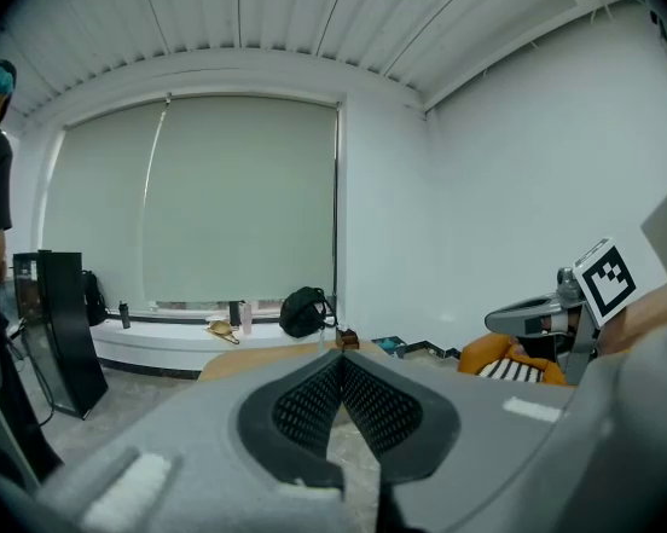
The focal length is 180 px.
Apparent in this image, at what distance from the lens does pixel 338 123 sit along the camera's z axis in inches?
59.95

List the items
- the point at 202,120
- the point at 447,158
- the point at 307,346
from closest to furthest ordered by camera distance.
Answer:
the point at 307,346
the point at 202,120
the point at 447,158

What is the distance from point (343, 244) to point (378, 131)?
115.1 centimetres

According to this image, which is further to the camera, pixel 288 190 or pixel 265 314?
pixel 265 314

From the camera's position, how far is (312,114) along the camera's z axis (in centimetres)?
147.3

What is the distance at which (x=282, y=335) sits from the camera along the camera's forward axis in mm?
1357

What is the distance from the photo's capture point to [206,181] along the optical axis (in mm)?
1276

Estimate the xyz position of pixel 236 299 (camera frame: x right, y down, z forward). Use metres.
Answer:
(-0.817, 0.275, 1.430)

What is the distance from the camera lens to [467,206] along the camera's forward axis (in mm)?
1411

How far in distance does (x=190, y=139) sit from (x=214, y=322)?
1.61 metres

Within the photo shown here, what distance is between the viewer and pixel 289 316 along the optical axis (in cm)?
129.7

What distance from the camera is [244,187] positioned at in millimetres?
1378

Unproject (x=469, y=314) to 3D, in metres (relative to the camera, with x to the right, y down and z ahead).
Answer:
(1.245, 0.450, 1.419)

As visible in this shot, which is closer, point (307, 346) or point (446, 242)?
point (307, 346)

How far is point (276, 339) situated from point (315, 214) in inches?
42.73

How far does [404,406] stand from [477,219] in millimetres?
1830

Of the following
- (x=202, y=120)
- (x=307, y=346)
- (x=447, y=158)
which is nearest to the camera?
(x=307, y=346)

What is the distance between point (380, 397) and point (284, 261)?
152.1cm

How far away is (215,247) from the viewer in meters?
1.35

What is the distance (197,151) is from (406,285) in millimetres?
2237

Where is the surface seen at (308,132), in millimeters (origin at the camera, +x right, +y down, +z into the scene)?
(-239, -1261, 1484)

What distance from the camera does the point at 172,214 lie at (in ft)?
3.98
